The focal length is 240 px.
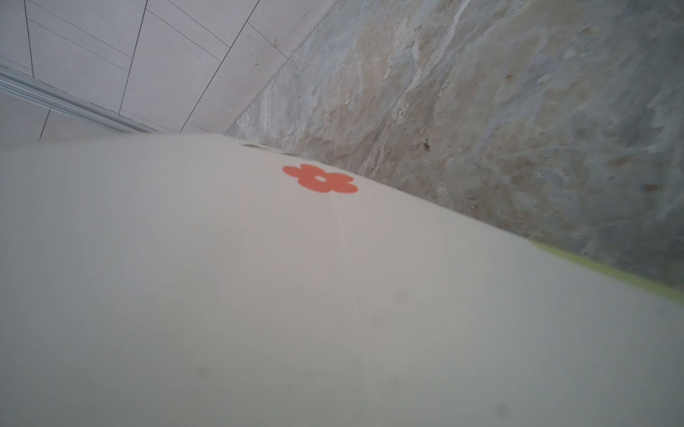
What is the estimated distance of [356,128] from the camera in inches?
10.60

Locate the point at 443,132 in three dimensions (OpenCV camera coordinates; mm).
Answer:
(92, -71, 196)

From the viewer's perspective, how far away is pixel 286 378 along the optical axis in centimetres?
5.1

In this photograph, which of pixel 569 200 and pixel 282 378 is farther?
pixel 569 200

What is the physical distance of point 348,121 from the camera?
281 mm

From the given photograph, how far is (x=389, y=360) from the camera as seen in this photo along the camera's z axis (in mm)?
57

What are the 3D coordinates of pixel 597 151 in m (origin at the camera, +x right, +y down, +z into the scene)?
(0.146, -0.038, 0.131)

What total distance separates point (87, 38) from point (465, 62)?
23.95 inches

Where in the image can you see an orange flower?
[320,179]

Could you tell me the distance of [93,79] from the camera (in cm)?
49.2

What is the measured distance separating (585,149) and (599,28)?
69 mm

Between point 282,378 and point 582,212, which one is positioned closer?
point 282,378

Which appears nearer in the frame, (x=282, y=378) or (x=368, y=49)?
(x=282, y=378)

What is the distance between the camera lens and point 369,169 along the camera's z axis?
0.25 metres

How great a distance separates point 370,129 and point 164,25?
0.41m

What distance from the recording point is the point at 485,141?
0.17m

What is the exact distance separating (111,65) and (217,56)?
21.4 cm

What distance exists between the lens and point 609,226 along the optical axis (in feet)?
0.41
